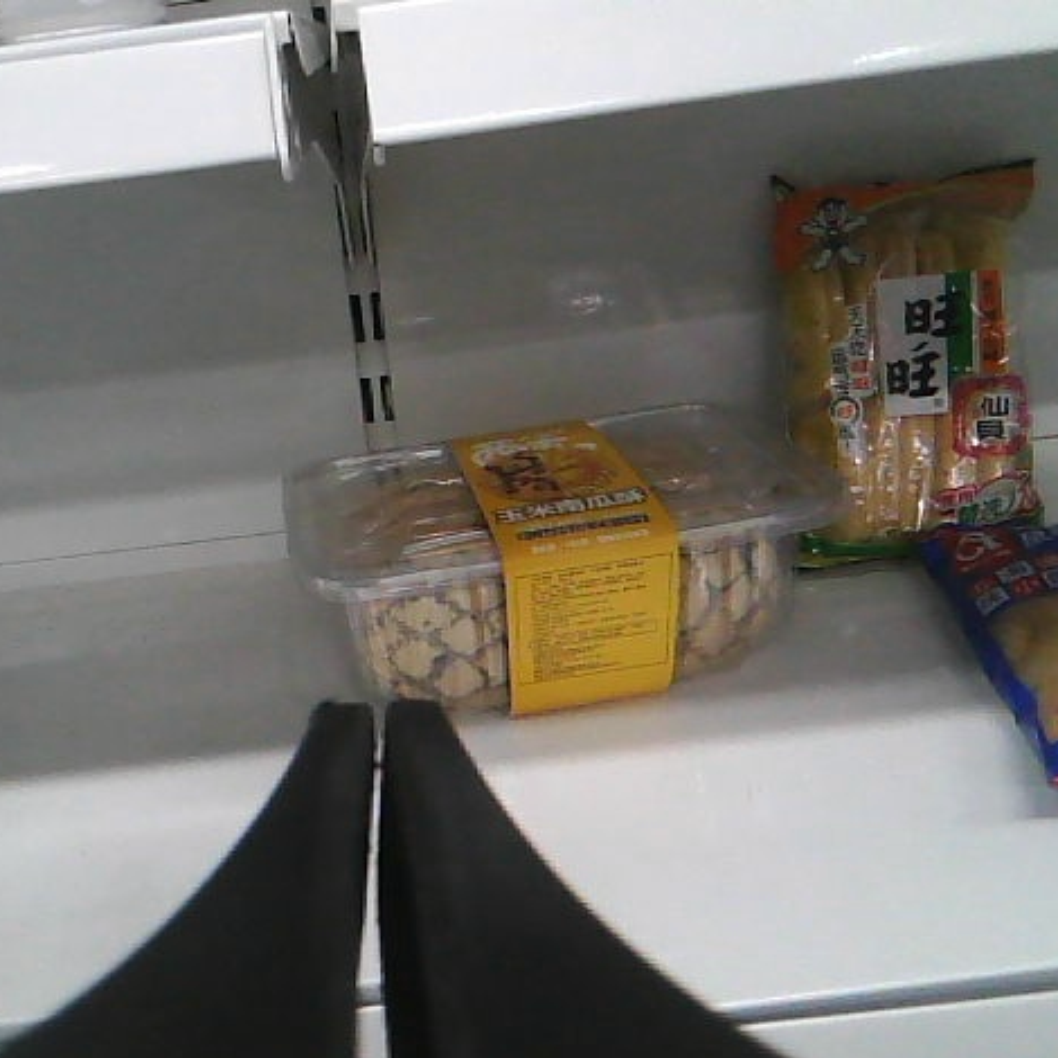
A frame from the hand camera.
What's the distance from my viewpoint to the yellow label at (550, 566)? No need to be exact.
Around 46 centimetres.
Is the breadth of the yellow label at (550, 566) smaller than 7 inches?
Yes.
